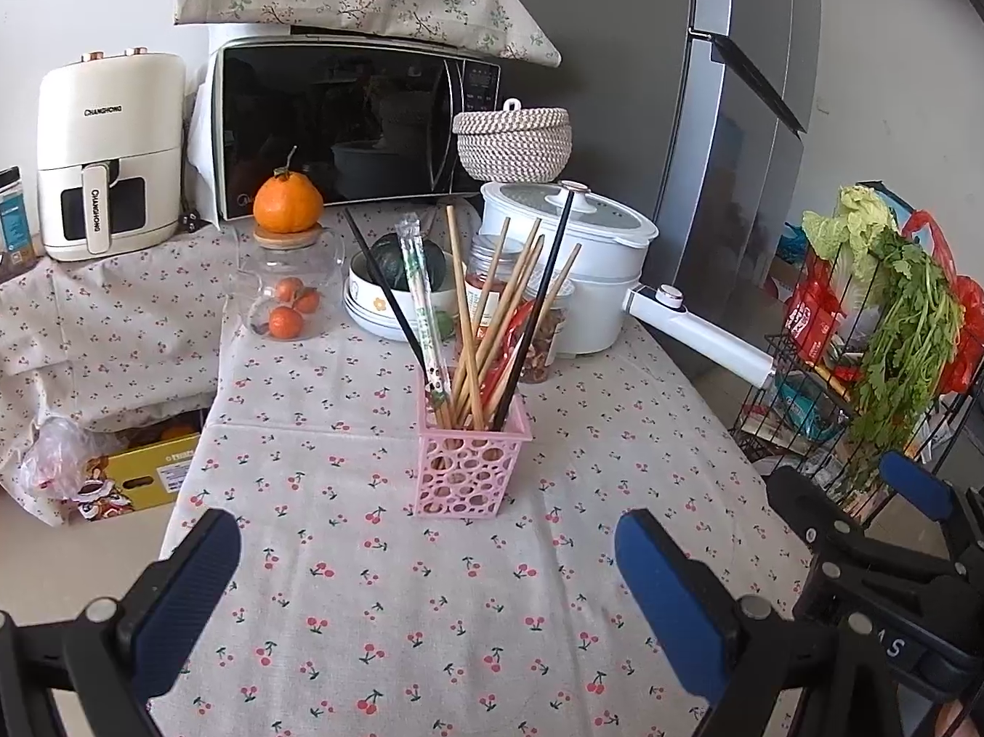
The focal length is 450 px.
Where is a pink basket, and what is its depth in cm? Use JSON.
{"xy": [464, 469], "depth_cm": 31.3}
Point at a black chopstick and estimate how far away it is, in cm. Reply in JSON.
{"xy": [410, 338], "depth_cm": 32.8}
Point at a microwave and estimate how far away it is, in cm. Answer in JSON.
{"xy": [366, 109], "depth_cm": 54.4}
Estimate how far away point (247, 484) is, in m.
0.35
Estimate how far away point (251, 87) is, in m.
0.44
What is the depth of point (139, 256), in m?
0.52
